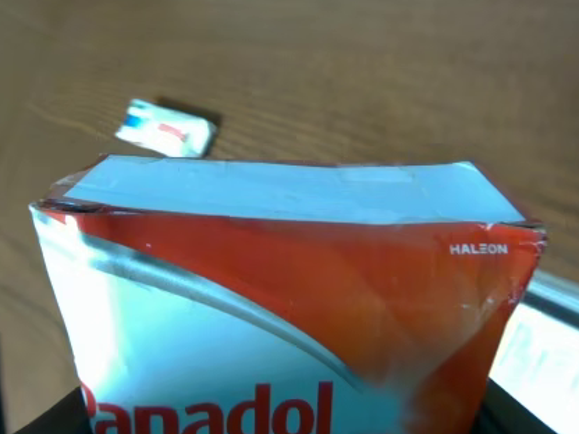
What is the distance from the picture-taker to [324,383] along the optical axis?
6.4 cm

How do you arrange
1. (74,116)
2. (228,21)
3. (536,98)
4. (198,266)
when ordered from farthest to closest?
(74,116), (228,21), (536,98), (198,266)

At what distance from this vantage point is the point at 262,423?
0.07 metres

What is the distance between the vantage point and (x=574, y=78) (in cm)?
29.3

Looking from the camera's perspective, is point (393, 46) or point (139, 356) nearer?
point (139, 356)

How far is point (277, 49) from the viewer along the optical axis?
1.467 feet

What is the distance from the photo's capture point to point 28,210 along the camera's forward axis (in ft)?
2.14

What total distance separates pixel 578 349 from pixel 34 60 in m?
0.85

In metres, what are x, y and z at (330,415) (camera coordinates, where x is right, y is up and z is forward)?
(0.006, -0.029, 0.065)

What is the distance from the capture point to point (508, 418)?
6.4 cm

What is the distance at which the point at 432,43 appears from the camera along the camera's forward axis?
35.5cm

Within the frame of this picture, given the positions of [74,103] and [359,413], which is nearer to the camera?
[359,413]

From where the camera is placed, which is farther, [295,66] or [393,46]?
[295,66]

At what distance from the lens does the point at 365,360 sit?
0.06m

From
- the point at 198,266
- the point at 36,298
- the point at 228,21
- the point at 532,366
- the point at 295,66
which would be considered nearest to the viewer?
the point at 198,266

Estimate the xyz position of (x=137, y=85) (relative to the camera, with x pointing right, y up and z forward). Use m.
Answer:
(-0.193, 0.167, 0.570)

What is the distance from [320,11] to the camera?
1.400 ft

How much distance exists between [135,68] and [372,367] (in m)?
0.60

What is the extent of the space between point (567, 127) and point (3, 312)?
0.70m

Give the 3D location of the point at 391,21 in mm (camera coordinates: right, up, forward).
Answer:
(87, 166, 380)

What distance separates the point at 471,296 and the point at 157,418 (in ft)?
0.15

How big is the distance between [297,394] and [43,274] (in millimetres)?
620

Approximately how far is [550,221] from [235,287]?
0.927 feet
